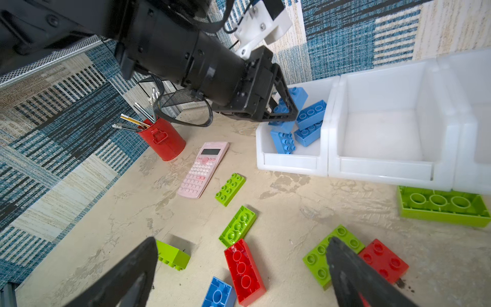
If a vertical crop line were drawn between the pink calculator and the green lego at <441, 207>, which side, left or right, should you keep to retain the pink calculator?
Left.
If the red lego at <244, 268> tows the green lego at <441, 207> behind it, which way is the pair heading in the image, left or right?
Left.
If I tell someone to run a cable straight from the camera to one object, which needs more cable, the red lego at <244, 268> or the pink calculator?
The pink calculator.
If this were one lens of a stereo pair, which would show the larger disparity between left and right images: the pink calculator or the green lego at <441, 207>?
The green lego.
